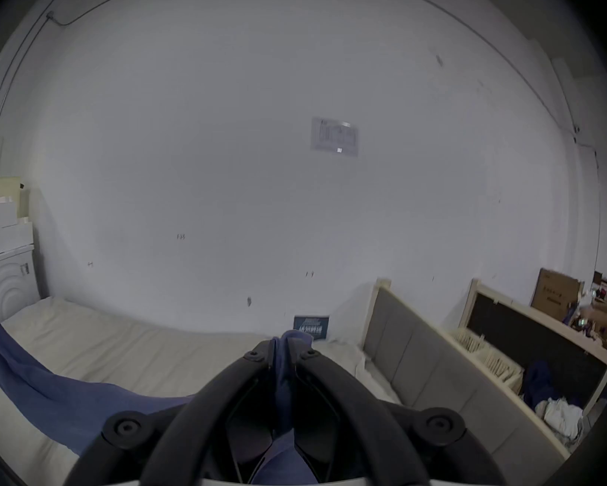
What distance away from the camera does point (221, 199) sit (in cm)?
85.8

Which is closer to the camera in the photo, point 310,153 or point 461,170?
point 310,153

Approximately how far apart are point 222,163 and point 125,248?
2.168ft

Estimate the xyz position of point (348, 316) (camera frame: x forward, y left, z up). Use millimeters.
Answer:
(1024, -233, -374)

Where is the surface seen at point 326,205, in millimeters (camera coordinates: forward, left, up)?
(926, -104, 165)

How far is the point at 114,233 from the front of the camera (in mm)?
791

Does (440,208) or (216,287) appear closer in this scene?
(216,287)

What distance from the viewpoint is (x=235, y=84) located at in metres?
0.78

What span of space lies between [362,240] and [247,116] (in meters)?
0.77

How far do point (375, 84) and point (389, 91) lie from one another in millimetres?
80

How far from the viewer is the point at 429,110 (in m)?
0.92

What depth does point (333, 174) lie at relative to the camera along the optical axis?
0.91 m

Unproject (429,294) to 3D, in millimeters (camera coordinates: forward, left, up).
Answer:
(1084, -741, -290)

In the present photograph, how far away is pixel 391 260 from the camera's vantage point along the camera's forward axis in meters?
1.01

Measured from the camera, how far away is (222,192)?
0.85 m

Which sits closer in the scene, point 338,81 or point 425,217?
point 338,81

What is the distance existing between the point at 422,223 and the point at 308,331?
812 millimetres

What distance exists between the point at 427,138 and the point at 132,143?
152.5 centimetres

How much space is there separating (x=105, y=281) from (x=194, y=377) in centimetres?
79.5

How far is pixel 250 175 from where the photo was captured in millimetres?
861

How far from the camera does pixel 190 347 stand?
2.462 ft
